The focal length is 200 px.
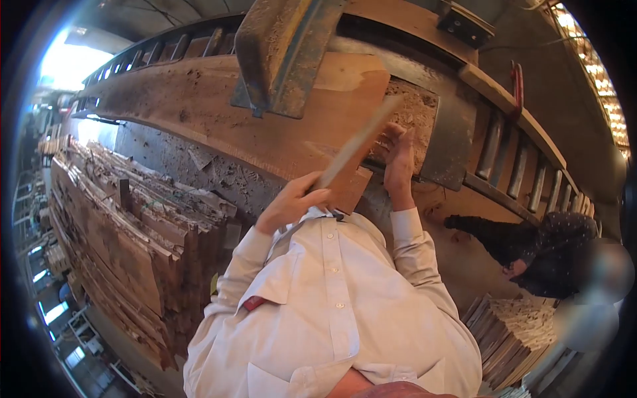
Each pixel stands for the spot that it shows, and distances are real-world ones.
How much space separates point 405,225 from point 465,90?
53.7cm

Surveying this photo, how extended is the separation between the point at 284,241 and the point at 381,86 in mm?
472

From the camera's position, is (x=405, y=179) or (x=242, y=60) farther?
(x=405, y=179)

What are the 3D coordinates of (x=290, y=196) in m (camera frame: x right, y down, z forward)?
(-0.064, -0.023, 0.378)

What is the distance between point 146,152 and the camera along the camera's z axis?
152.4 centimetres

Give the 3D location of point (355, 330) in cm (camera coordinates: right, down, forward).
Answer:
(3.4, 13.6, 19.6)

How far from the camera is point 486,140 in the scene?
1.756 ft

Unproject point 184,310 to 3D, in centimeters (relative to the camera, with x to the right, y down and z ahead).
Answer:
(-75.2, 54.8, 79.7)

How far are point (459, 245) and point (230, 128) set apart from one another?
1838 mm

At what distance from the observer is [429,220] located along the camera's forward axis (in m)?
1.48

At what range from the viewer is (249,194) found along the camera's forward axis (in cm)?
151.3

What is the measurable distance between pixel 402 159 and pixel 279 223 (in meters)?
0.26

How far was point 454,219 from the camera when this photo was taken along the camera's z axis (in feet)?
4.31

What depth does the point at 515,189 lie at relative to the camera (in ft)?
1.74

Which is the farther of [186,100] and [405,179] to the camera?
[186,100]

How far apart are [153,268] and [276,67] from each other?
76.9 centimetres

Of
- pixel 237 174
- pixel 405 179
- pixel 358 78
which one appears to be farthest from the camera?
pixel 237 174

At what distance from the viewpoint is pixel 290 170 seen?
52.0 cm

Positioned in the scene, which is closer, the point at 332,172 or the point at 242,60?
the point at 242,60

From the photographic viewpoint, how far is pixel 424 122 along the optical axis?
518 mm

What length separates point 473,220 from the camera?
3.828 feet

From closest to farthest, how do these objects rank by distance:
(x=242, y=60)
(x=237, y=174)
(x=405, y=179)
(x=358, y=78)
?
(x=242, y=60), (x=405, y=179), (x=358, y=78), (x=237, y=174)

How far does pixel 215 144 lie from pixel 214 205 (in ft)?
3.16
